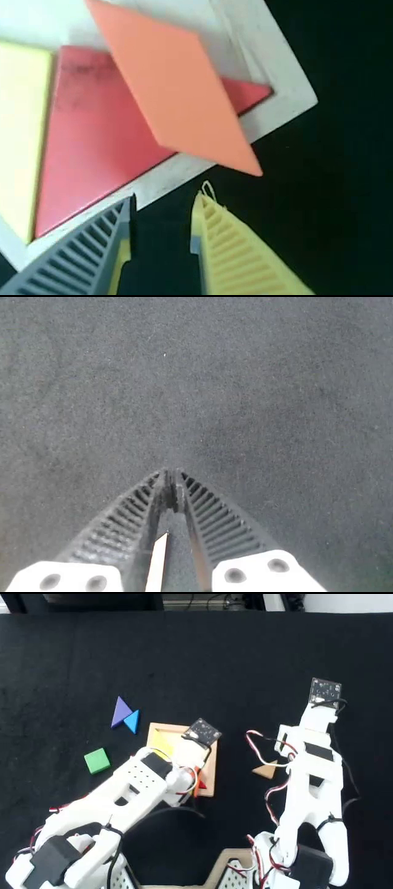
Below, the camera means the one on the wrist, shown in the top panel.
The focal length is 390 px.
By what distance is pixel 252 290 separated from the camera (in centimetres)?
8.9

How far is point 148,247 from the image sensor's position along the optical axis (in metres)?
0.144

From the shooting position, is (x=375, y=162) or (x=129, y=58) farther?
(x=375, y=162)

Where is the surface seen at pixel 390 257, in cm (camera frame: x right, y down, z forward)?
(7.1, 4.1, 15.2)

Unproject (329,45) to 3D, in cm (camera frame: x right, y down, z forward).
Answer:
(4.2, -3.2, 13.0)

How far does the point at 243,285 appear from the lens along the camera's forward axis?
0.090 metres

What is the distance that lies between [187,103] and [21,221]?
0.236 ft

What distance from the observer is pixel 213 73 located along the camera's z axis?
117 millimetres

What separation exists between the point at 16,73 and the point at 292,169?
0.097 metres

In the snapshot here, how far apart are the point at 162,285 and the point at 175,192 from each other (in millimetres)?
38

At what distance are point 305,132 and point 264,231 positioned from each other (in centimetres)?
3.8

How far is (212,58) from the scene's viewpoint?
0.417 feet

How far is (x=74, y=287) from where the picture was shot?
0.277ft

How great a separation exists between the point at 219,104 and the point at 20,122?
0.213ft

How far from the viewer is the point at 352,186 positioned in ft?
0.470

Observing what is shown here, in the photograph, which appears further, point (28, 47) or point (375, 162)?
point (375, 162)

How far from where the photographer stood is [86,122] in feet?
0.408

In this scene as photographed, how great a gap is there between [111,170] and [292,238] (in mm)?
71

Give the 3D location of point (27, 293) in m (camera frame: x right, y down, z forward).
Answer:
(-0.037, 0.032, 0.082)

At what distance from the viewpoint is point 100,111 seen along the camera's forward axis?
124 millimetres
